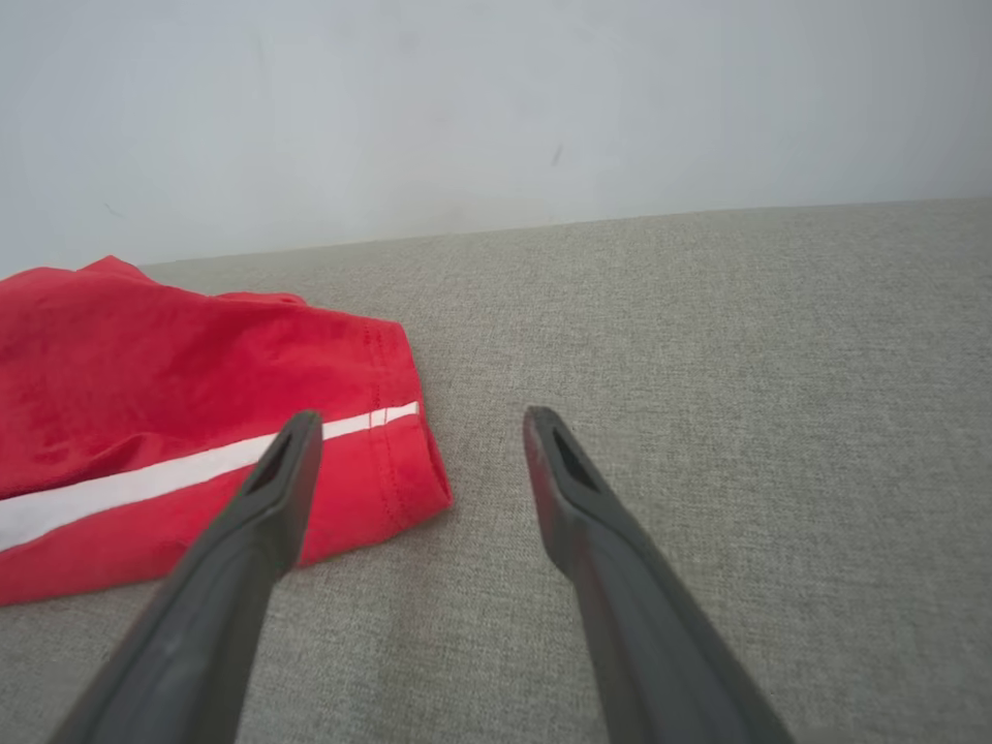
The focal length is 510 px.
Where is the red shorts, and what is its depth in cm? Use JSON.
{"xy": [89, 382], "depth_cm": 19.6}
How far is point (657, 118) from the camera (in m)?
0.404
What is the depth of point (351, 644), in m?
0.141
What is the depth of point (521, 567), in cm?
14.6
